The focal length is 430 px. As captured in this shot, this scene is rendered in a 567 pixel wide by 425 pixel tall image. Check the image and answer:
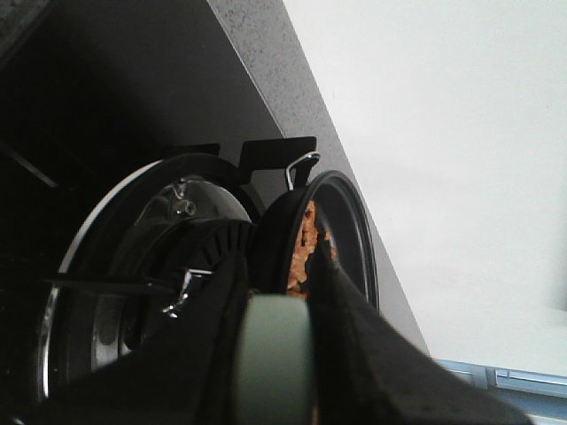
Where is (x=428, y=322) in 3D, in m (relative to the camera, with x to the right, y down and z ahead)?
(0.307, 0.277, 0.932)

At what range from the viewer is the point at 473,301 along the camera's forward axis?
0.78 meters

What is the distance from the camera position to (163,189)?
0.22 meters

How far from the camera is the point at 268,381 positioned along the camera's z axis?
8.6cm

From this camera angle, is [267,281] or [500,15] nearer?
[267,281]

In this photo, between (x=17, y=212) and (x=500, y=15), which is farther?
(x=500, y=15)

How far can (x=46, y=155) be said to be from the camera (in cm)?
17.4

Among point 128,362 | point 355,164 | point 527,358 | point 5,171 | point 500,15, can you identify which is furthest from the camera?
point 527,358

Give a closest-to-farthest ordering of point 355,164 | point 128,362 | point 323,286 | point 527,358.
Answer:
point 128,362, point 323,286, point 355,164, point 527,358

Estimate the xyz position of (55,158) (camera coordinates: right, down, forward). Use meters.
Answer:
(-0.093, -0.014, 0.178)

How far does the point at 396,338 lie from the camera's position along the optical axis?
0.08 m

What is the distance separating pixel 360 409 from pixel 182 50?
229 millimetres

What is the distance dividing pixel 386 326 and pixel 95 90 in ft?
0.55

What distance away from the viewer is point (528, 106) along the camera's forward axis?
0.39 m

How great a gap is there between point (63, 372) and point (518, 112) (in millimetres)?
406

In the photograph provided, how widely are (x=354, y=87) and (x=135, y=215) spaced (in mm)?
292

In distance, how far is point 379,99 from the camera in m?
0.43

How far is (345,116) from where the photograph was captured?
467mm

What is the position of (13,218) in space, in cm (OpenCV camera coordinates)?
(-10.0, 0.9, 16.2)

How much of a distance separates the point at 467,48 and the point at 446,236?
328mm

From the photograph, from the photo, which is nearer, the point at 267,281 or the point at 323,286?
the point at 323,286

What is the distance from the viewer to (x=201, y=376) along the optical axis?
0.209 feet

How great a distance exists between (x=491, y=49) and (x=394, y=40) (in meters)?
0.08
